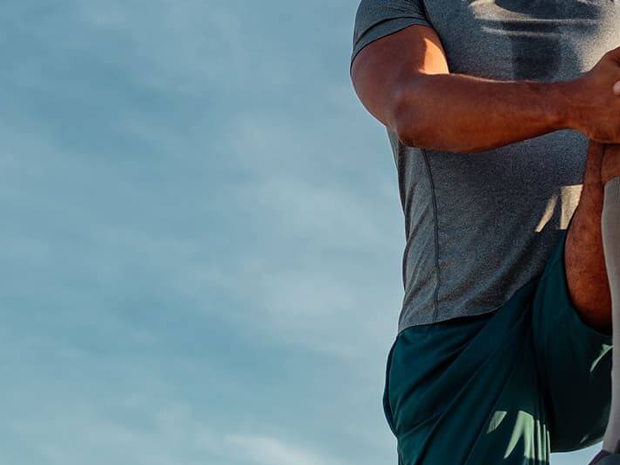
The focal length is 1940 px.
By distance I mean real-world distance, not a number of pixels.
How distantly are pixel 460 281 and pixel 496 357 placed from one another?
0.68 ft

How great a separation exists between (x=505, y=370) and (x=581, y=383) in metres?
0.16

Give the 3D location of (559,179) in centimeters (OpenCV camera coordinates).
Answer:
(51, -11, 401)

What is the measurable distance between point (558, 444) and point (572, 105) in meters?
0.83

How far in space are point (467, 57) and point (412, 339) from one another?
23.9 inches

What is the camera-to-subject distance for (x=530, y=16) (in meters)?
4.17

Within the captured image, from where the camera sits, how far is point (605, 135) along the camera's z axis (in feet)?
11.7

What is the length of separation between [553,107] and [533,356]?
56 centimetres

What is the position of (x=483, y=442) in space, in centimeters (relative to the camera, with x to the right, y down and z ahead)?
(34, 41, 384)

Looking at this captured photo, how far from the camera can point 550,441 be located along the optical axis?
13.2 feet

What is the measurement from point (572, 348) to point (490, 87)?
1.77 ft

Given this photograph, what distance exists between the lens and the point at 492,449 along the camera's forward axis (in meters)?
3.83

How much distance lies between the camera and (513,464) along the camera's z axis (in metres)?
3.83

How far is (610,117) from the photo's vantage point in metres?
3.53

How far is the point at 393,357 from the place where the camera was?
13.5 ft

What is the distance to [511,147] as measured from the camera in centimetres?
402

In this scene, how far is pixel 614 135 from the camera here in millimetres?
3555

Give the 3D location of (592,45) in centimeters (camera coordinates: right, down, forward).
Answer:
(60, -39, 412)
